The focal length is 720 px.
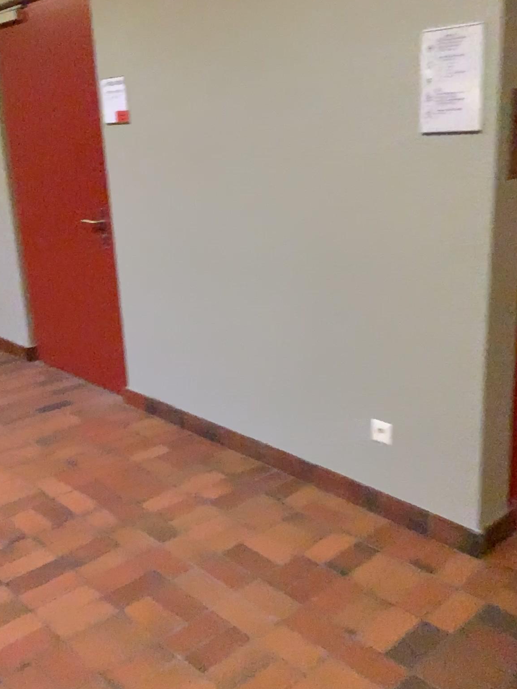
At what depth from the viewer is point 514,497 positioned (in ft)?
8.32

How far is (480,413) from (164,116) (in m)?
1.91

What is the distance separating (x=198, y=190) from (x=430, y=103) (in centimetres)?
125

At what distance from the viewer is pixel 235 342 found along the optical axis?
3.19 meters

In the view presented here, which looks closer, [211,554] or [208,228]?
[211,554]

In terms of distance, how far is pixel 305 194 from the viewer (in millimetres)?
2687

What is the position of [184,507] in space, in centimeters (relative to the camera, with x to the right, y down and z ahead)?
(-29, 65, 286)

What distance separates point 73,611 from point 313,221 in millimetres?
1574

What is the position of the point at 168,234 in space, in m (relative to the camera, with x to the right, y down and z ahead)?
(-0.43, -0.52, 3.39)

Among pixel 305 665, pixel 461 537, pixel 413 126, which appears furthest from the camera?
pixel 461 537

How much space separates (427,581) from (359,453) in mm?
589

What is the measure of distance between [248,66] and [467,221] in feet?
3.67

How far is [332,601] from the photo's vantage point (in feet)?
7.44

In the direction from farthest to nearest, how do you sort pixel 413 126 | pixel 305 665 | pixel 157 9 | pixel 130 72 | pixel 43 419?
1. pixel 43 419
2. pixel 130 72
3. pixel 157 9
4. pixel 413 126
5. pixel 305 665

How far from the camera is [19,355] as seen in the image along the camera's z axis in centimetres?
493

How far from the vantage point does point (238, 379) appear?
3.24 m

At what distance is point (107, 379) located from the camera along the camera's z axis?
13.7 ft

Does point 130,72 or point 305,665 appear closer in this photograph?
point 305,665

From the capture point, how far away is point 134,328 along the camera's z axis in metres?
3.82

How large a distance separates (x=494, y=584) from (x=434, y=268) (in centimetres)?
103

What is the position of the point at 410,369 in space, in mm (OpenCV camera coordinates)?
(533, 87, 2509)

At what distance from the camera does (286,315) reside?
2913 millimetres

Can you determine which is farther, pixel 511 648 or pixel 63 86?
pixel 63 86
